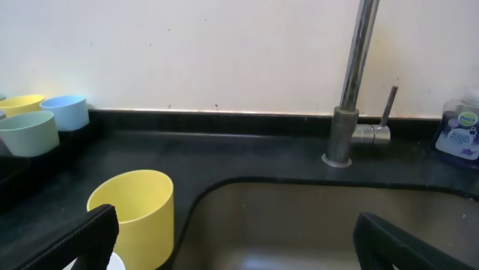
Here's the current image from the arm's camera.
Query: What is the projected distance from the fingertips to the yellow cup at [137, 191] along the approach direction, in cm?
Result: Around 12.8 cm forward.
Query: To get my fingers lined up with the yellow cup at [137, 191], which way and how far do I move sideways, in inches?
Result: About 4.4 in to the left, I think.
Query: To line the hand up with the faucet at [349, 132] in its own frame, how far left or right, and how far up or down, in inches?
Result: Move the gripper 6.6 in to the right and 3.9 in down.
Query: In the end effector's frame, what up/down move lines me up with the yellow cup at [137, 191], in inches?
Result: It's 4.0 in down.
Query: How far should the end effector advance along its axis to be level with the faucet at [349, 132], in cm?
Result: The faucet at [349, 132]: 26.7 cm.
